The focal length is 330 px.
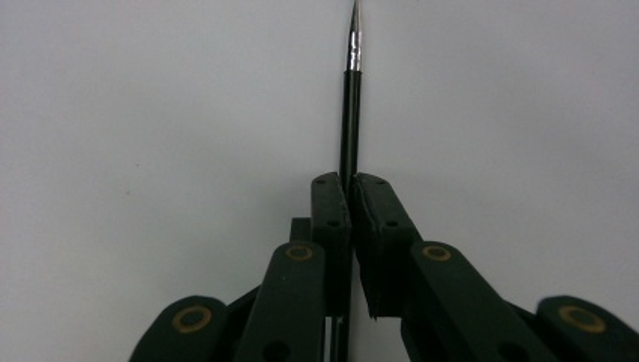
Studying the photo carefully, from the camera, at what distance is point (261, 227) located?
111mm

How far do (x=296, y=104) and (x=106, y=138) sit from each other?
6.7cm

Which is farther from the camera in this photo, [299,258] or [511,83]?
[511,83]

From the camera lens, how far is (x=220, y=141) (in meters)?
0.113

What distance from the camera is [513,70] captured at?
114mm

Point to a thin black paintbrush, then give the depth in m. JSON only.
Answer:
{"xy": [350, 113], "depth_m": 0.112}

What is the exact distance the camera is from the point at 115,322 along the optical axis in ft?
0.355

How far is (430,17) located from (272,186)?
0.269 feet

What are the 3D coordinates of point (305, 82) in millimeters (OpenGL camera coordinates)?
(-5, 34, -114)

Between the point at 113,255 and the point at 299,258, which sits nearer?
the point at 299,258

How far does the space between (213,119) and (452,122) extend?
0.083m

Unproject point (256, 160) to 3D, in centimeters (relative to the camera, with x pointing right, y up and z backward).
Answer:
(-2.1, 0.7, -11.2)

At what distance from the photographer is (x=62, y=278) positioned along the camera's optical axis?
0.359 ft

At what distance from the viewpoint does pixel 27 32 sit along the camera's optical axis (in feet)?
0.381

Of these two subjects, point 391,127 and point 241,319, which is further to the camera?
point 391,127

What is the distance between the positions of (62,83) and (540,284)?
0.585 feet

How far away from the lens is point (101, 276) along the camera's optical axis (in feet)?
0.359

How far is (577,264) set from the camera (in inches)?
4.30
